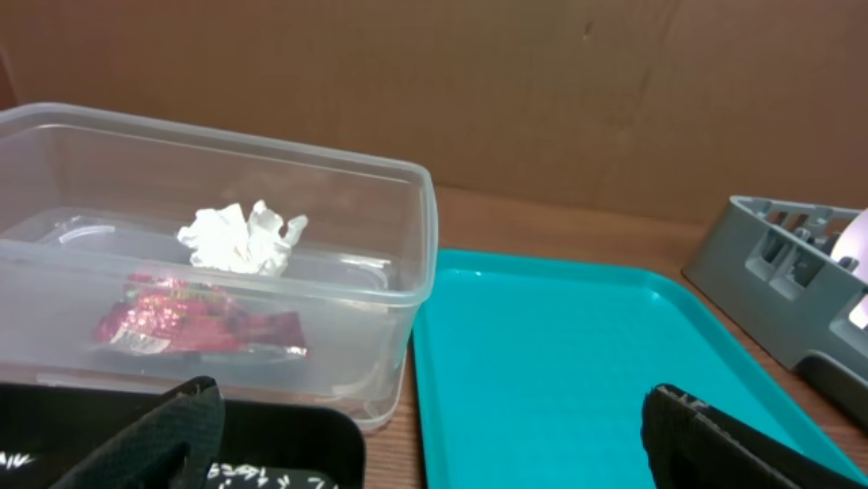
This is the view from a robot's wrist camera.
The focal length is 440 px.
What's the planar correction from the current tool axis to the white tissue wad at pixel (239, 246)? Go 14.5 cm to the left and 7.2 cm down.
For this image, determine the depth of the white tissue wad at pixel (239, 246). 32.6 cm or so.
